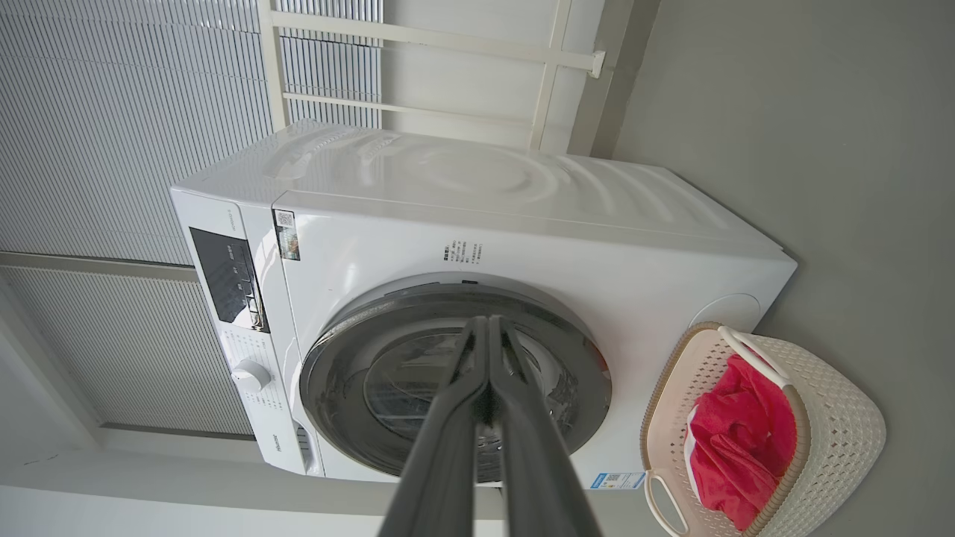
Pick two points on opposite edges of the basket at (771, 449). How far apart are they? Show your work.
True size ~ 26.7 cm
Edges: (645, 417), (865, 474)
Size in the image = sqrt((865 - 645)**2 + (474 - 417)**2) = 227 px
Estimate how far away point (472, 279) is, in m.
0.455
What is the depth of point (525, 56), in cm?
105.6
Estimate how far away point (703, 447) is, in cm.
45.9
